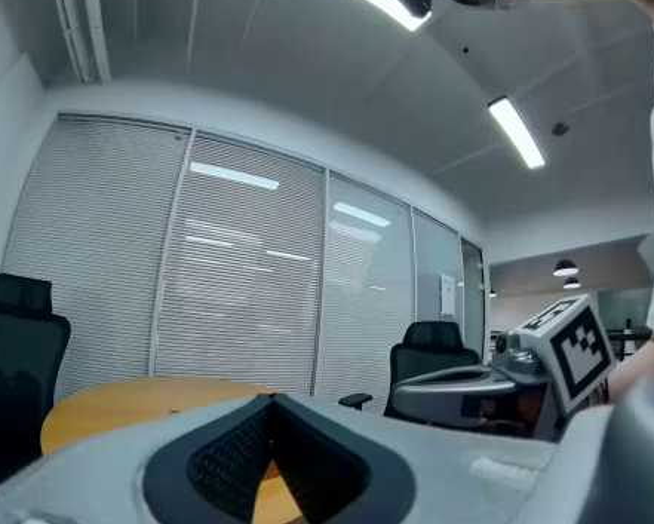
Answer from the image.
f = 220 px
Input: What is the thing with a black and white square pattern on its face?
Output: It is a white cube-shaped piece with printed black and white markers on it.
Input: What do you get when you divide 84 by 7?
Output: Dividing 84 by 7 gives 12.
Input: Range to the table at (123, 408)?
Output: ~0.5 metres.
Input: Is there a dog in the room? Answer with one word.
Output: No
Input: Verify: the surface at (221, 272) has smaller depth from the camera than the surface at (321, 128).
Output: Yes.
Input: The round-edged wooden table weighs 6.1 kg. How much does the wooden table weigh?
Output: 6.1 kg
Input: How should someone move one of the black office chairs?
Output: Hold it by the backrest and roll it slowly, keeping it clear of the table and the glass wall.
